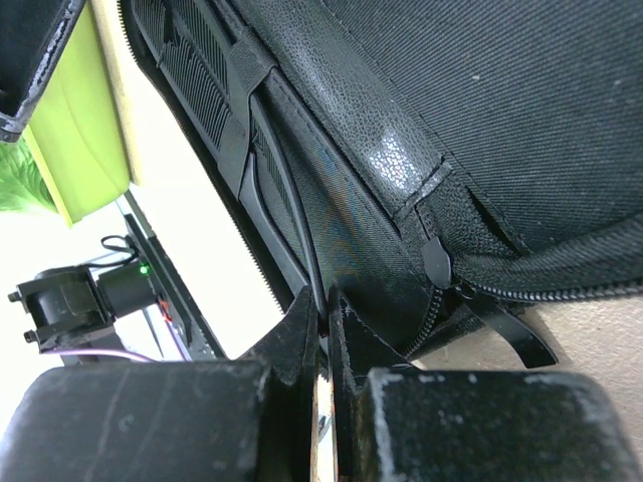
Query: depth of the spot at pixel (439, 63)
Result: 8.4 cm
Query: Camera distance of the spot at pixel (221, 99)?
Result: 16.4 cm
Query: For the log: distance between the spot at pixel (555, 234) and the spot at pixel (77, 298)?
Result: 50.2 cm
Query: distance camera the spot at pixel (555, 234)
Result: 7.5 cm
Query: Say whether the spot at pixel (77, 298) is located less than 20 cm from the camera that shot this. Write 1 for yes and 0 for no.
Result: 0
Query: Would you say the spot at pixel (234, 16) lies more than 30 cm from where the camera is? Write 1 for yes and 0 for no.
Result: 0
